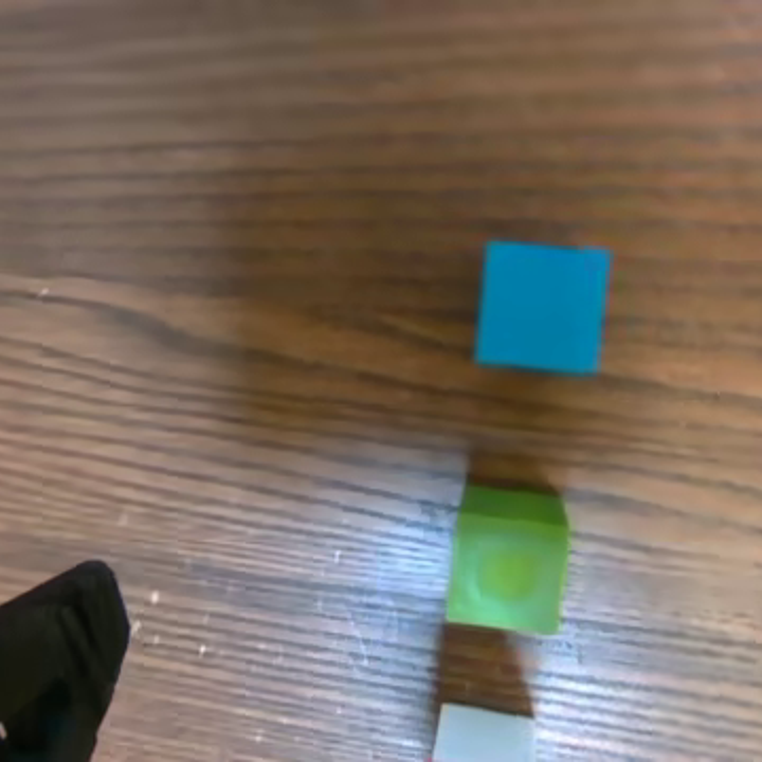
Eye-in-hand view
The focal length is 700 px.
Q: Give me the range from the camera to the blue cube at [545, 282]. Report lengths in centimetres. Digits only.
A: 15.2
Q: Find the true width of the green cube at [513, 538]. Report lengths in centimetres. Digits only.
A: 2.6
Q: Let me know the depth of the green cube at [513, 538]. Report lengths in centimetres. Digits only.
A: 15.9
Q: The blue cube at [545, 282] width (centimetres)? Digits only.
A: 2.6
